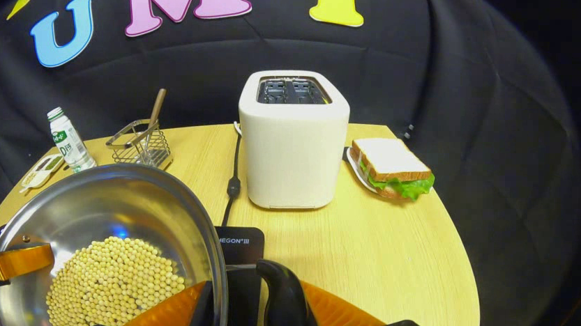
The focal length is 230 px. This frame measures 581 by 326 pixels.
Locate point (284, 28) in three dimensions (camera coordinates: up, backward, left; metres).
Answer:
(0.422, -0.509, -0.007)

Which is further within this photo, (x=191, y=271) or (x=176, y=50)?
(x=176, y=50)

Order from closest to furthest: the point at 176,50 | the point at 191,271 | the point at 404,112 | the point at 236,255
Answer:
1. the point at 191,271
2. the point at 236,255
3. the point at 176,50
4. the point at 404,112

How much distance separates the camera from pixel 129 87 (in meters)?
0.53

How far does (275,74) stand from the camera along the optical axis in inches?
13.60

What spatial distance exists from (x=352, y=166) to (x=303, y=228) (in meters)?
0.15

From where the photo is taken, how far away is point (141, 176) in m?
0.16

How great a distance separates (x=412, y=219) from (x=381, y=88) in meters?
0.54

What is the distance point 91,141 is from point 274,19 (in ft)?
2.31

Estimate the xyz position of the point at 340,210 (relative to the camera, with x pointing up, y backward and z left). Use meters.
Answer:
(-0.073, -0.302, -0.071)

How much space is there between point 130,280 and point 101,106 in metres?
0.73

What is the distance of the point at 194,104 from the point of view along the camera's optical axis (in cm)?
61.9

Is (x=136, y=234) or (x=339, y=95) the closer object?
(x=136, y=234)

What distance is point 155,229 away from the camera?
172 millimetres

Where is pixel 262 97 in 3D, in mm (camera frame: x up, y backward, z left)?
(90, -257, 31)

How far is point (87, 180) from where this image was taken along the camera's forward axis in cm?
15.4

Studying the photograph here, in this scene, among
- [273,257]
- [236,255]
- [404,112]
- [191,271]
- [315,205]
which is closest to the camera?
[191,271]

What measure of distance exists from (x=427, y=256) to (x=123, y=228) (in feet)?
1.21

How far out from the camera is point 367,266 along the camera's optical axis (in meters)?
0.23

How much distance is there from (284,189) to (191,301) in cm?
19.6

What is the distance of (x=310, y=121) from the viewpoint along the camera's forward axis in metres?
0.21

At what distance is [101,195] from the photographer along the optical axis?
16.4cm
